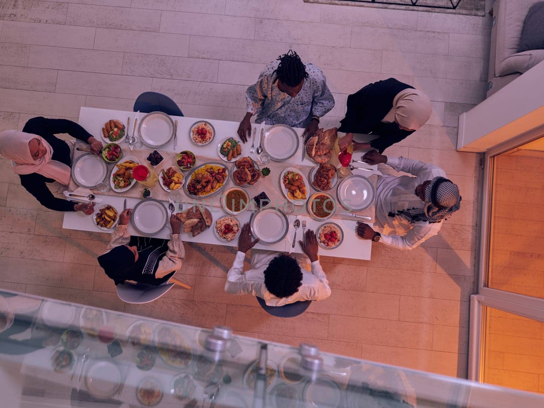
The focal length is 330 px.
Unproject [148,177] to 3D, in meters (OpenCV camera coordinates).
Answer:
(-0.96, -0.21, 2.52)

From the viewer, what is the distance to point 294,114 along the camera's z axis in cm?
290

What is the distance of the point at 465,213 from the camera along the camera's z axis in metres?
3.57

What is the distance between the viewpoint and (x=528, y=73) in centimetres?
277

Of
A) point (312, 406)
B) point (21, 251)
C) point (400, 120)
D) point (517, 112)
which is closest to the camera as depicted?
point (312, 406)

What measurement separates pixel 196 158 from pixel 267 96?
0.82m

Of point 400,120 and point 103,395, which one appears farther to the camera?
point 400,120

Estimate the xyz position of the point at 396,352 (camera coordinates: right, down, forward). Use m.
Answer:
(1.28, 1.53, 3.41)

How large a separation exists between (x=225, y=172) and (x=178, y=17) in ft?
7.57

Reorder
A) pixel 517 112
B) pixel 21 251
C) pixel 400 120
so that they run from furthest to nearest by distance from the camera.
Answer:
pixel 21 251
pixel 517 112
pixel 400 120

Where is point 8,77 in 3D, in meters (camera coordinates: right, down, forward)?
(-3.01, -1.45, 3.64)

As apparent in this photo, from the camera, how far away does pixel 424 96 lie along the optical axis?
2.32m

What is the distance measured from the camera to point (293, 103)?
2796mm

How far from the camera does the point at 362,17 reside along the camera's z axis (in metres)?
3.74

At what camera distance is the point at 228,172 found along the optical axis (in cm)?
265

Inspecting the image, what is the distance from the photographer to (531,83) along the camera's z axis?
8.95ft

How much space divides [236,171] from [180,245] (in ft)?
2.42

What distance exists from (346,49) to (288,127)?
167 centimetres

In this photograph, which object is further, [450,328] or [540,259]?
[450,328]

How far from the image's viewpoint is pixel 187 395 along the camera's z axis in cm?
175

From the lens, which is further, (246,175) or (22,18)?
(22,18)

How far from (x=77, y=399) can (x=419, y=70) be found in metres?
4.22

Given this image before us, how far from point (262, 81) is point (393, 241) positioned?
1719 mm
